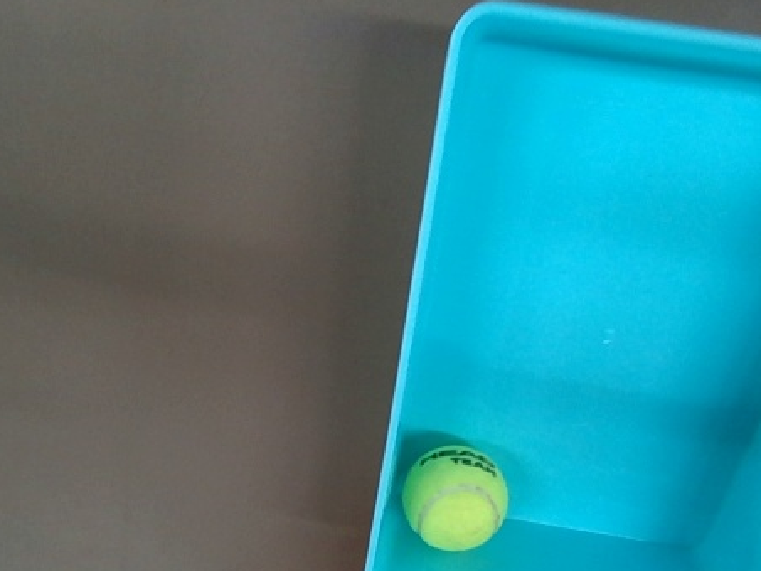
In this photo, the way the tennis ball must go, left or right, to reach the blue bin located at (660, 302) is right.
The blue bin located at (660, 302) is the target; the vertical direction the tennis ball needs to travel in the image is up.
